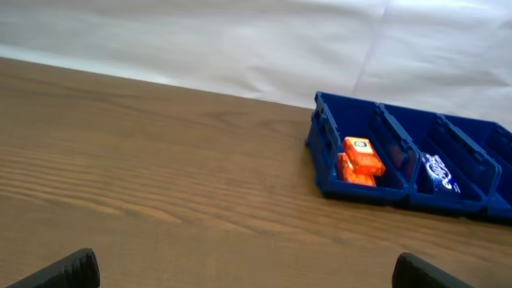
What's the z-distance of the tray at (358, 187) from the camera in centimetres? Close to 36.3 centimetres.
Does aligning the hand with the tray at (358, 187) involve moving right? Return a boolean. True
